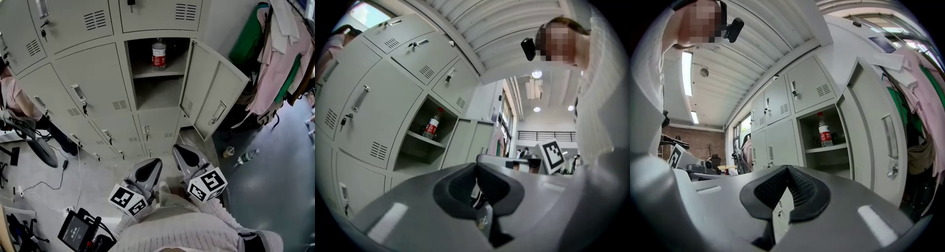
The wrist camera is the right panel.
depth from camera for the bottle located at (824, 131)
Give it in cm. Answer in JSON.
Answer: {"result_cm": 40.7}
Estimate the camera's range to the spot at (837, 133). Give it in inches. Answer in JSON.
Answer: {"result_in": 24.7}
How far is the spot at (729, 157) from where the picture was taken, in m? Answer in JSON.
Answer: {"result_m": 2.595}
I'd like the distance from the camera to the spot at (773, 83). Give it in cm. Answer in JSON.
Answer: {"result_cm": 67.3}
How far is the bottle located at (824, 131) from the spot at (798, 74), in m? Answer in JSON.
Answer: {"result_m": 0.458}
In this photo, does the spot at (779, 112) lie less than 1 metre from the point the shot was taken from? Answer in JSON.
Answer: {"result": true}
